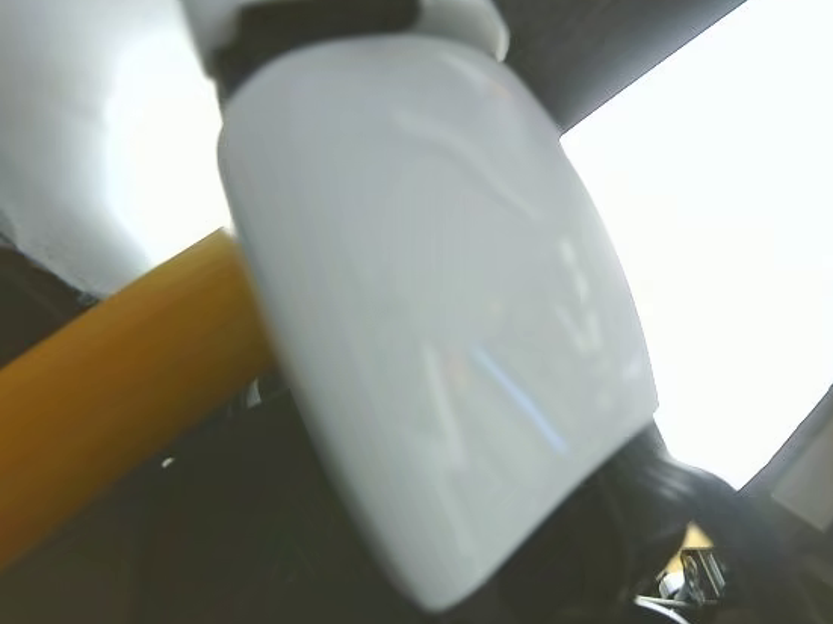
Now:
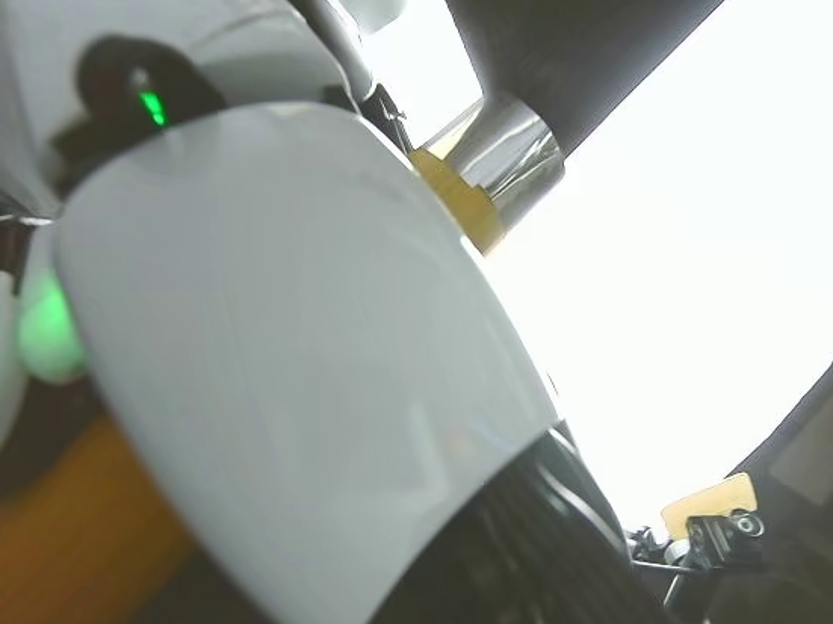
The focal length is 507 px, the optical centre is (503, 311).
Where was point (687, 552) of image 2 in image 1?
[681, 585]
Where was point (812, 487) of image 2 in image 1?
[815, 512]
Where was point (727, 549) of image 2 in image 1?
[722, 582]
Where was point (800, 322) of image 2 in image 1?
[795, 347]
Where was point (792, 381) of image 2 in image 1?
[789, 406]
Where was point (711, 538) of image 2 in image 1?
[706, 571]
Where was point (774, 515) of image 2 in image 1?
[777, 541]
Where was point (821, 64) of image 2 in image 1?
[809, 91]
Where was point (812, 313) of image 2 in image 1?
[807, 337]
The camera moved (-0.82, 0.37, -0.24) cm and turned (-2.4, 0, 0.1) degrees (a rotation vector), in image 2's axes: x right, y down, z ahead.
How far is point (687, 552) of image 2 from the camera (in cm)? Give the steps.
Match in image 1: (681, 585)
Lens distortion: too large to triangulate
Depth by eye ≈ 32.4 cm
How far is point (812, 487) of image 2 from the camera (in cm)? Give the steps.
Match in image 1: (815, 512)
Lens distortion: too large to triangulate
Depth by eye ≈ 184.7 cm
